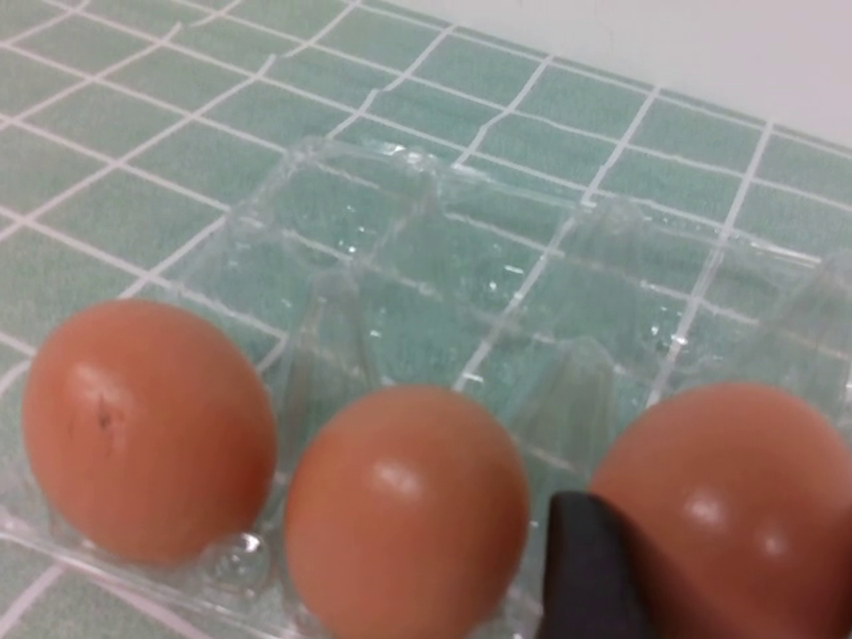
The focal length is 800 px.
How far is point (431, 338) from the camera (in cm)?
23.3
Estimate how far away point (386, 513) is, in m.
0.13
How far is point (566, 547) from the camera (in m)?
0.10
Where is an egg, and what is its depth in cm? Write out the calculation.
Pixel: (147, 412)
Endpoints: (84, 311), (208, 543)
Size in pixels = sqrt((208 - 84)^2 + (543 - 311)^2) = 263 px
Physical size: about 5.1 cm
Depth = focal length * physical size / size in pixels = 800 * 5.1 / 263 = 15.5 cm
